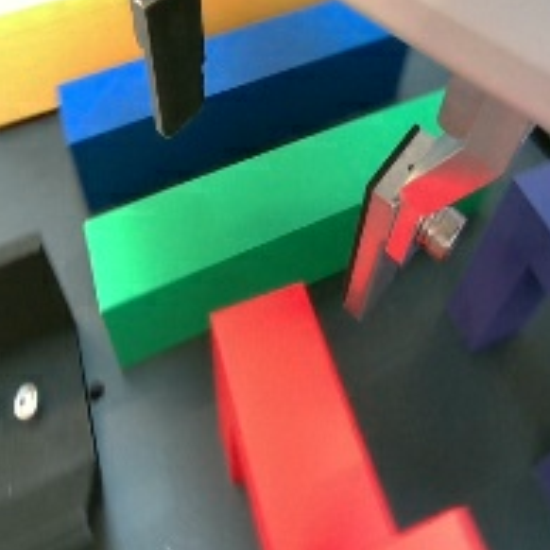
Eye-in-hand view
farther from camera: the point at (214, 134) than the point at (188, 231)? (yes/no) Yes.
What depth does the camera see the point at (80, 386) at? 18.2 centimeters.
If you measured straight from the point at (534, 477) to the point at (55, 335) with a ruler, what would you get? 21.0 centimeters.
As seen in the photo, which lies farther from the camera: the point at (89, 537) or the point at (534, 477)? The point at (534, 477).
